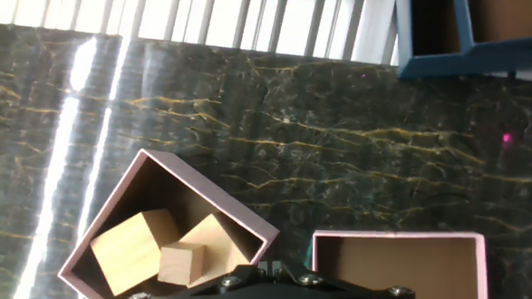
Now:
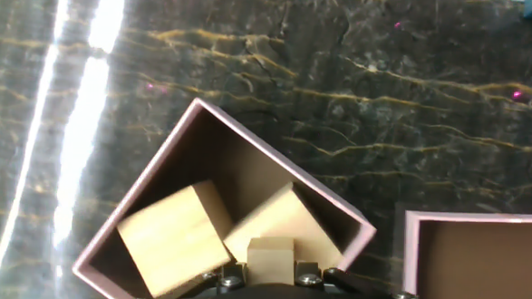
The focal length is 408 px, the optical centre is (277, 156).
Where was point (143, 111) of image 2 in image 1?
[120, 158]
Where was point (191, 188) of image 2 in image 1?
[140, 214]
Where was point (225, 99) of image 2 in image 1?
[179, 146]
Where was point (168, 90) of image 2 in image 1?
[137, 141]
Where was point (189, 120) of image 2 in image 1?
[139, 165]
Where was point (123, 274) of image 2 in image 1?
[96, 278]
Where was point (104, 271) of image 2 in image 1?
[81, 276]
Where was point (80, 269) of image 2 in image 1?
[62, 274]
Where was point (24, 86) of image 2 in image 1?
[39, 142]
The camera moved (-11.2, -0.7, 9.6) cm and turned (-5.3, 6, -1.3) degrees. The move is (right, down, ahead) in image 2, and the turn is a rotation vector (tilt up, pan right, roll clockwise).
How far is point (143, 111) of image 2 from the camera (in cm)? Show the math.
In image 1: (120, 158)
Lens distortion: small
Corrected for the turn = (120, 158) rotated by (5.3, -6, 1.3) degrees = (68, 115)
Disparity in x = 68 − 143 = -75 px
Pixels from centre = 68 − 277 = -209 px
Depth = (focal length × move right − pixels from centre × move ahead) ÷ disparity = (408 × (-11.2) − (-209) × 9.6) ÷ (-75) = (-4569.6 − (-2006.4)) ÷ (-75) = -2563.2 ÷ (-75) = 34.2 cm
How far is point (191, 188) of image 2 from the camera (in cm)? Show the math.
In image 1: (140, 214)
Lens distortion: small
Corrected for the turn = (140, 214) rotated by (5.3, -6, 1.3) degrees = (91, 174)
Disparity in x = 91 − 191 = -100 px
Pixels from centre = 91 − 277 = -186 px
Depth = (focal length × move right − pixels from centre × move ahead) ÷ disparity = (408 × (-11.2) − (-186) × 9.6) ÷ (-100) = (-4569.6 − (-1785.6)) ÷ (-100) = -2784 ÷ (-100) = 27.8 cm
